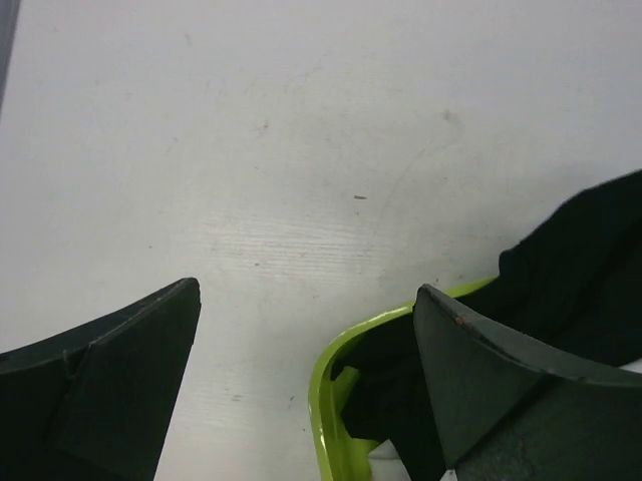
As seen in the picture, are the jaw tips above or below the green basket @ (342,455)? The jaw tips appear above the green basket @ (342,455) in the picture.
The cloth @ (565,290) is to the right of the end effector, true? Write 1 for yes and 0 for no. 1
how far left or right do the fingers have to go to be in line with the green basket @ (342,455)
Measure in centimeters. 2.6 centimeters to the right, approximately.
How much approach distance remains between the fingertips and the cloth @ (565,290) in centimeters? 7.5 centimeters ahead.
